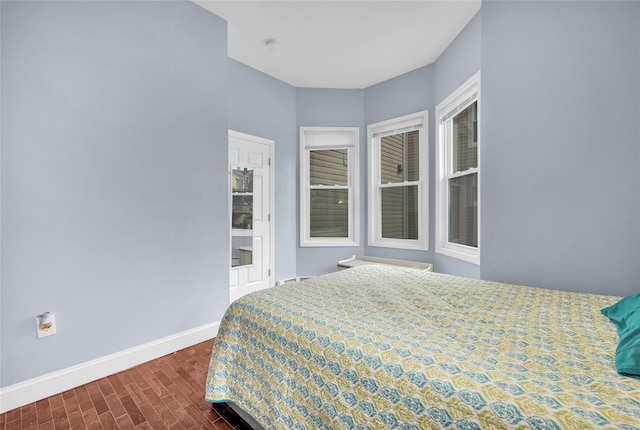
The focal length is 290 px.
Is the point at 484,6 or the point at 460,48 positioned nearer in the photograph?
the point at 484,6

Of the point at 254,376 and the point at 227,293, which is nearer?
the point at 254,376

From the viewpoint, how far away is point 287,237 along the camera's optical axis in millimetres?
3926

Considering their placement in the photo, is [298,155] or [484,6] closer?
[484,6]

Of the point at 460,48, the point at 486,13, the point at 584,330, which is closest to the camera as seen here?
the point at 584,330

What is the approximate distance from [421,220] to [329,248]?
4.25 feet

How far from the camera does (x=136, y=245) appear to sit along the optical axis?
84.7 inches

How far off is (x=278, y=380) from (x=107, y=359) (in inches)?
60.8

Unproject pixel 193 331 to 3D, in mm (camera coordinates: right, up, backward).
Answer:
(-1098, -1011, -2492)

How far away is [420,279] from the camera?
2037 mm

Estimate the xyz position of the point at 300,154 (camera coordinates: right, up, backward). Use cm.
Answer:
(-27, 84, -399)

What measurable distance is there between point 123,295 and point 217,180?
46.5 inches

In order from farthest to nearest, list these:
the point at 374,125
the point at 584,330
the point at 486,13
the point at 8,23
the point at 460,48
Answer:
the point at 374,125
the point at 460,48
the point at 486,13
the point at 8,23
the point at 584,330

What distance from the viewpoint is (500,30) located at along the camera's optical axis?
2.23m

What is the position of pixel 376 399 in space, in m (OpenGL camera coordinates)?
(0.18, -0.60, -0.93)

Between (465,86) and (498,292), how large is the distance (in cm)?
198

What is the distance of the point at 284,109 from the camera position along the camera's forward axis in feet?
12.7

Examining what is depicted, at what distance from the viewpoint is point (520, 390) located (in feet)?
2.53

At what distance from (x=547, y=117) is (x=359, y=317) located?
1873 mm

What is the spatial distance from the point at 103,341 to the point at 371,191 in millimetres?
3206

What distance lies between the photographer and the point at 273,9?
8.20ft

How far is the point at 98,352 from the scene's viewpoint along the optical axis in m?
1.99

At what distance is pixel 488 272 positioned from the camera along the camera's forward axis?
2.34 metres
